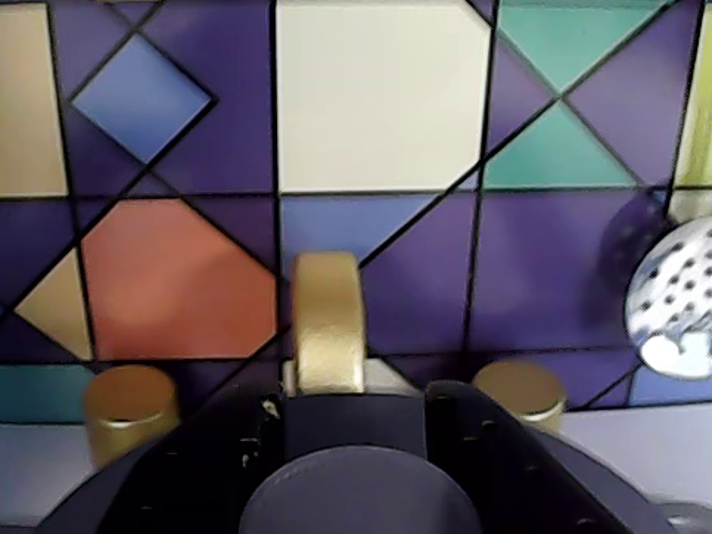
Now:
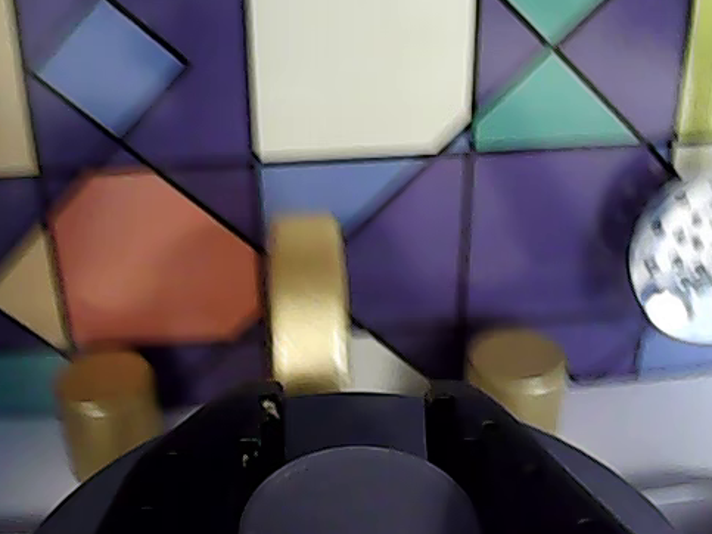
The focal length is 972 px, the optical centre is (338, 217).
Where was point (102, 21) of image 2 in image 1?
[135, 55]
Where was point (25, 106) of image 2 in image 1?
[59, 133]
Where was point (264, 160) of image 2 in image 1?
[283, 190]
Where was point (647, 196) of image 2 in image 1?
[646, 237]
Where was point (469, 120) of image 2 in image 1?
[478, 159]
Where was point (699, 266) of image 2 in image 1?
[689, 304]
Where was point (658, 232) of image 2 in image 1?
[654, 271]
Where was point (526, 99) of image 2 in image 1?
[534, 143]
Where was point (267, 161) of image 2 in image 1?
[286, 192]
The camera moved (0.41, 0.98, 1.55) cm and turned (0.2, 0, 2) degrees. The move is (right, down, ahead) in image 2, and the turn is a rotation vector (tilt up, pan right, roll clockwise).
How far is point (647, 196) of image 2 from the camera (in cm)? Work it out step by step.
In image 1: (646, 237)
Lens distortion: small
Without the rotation = (646, 237) rotated by (-0.2, 0, -2) degrees = (647, 230)
Disparity in y = 230 − 196 = 34 px
Pixels from centre = 230 − 217 = 13 px
Depth = (focal length × move down − pixels from centre × move ahead) ÷ disparity = (972 × 0.98 − 13 × 1.55) ÷ 34 = (952.56 − 20.15) ÷ 34 = 932.41 ÷ 34 = 27.4 cm
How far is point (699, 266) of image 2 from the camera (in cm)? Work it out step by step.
In image 1: (689, 304)
Lens distortion: too large to triangulate
Estimated depth ≈ 27.0 cm
